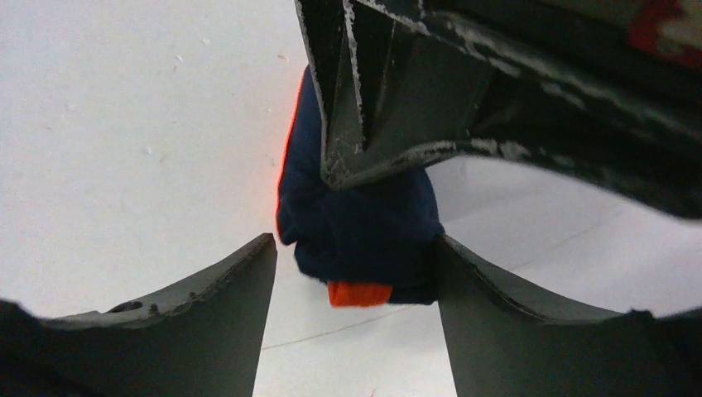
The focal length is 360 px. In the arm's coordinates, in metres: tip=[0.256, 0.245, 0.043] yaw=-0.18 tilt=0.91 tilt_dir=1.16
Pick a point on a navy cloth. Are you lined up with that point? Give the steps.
Navy cloth: at (364, 229)
Going straight down, the gripper lands at: (352, 241)
Error right in the picture: about 0.000 m
Error up in the picture: about 0.007 m
Picture right, in the arm's axes = (cos(yaw), sin(yaw)) = (cos(-0.18), sin(-0.18)) = (0.984, -0.179)
Picture up, in the arm's axes = (-sin(yaw), cos(yaw)) = (0.179, 0.984)
Move = error right * picture right + error up * picture up = 0.000 * (0.984, -0.179) + 0.007 * (0.179, 0.984) = (0.001, 0.007) m
New position = tip + move = (0.256, 0.245) + (0.001, 0.007) = (0.257, 0.252) m
Distance to move = sqrt(0.001^2 + 0.007^2) = 0.007 m
Lined up (within 0.02 m)? 0.007 < 0.02, so yes
